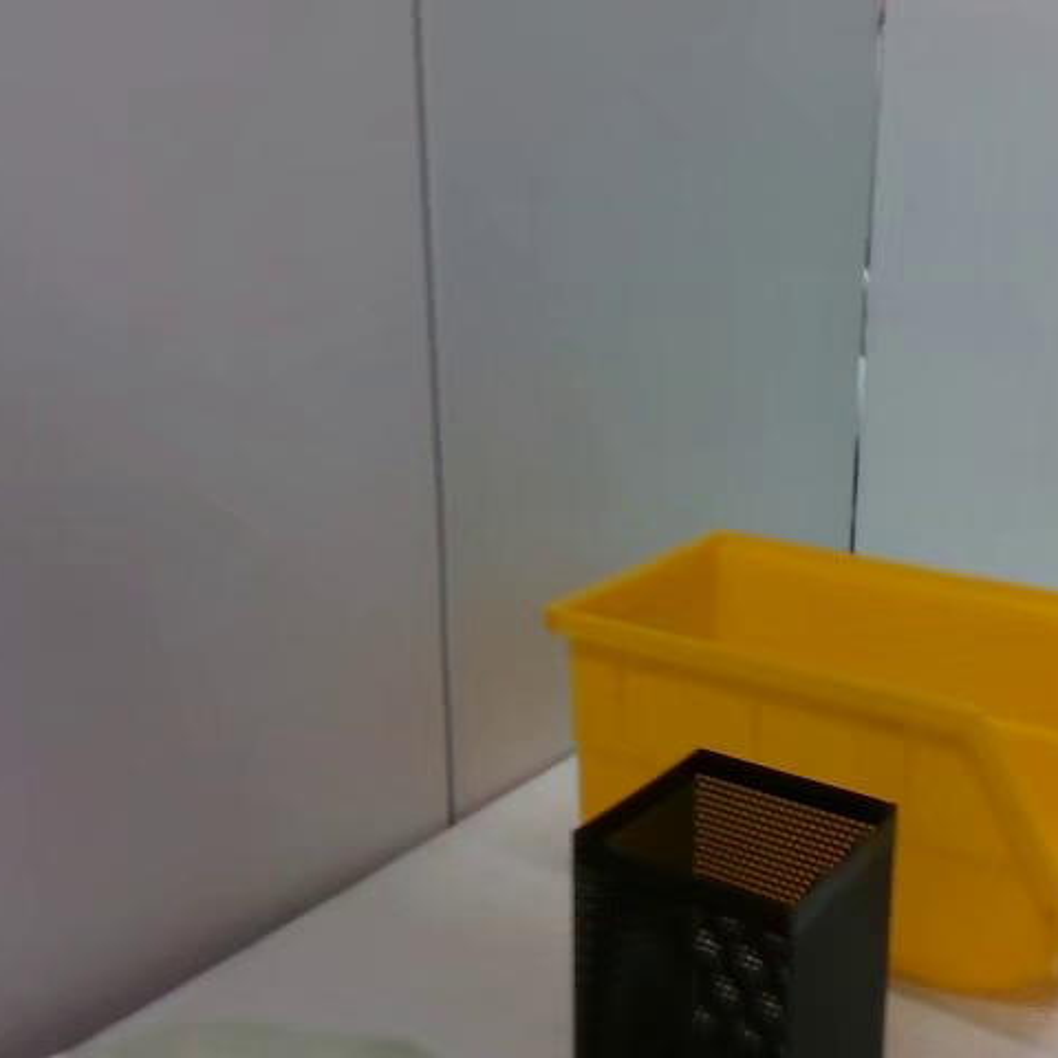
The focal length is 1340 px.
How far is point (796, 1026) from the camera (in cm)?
36.3
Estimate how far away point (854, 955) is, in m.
0.393
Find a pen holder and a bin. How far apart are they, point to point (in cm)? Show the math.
Pen holder: pixel (735, 937), depth ≈ 36.1 cm
Bin: pixel (869, 730), depth ≈ 47.8 cm
Offset in the image plane ≈ 6.5 cm
Depth offset = 47.8 − 36.1 = 11.7 cm
Distance = √(offset in the image plane² + depth offset²) = √(6.5² + 11.7²) = 13.4 cm
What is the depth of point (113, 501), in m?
0.449
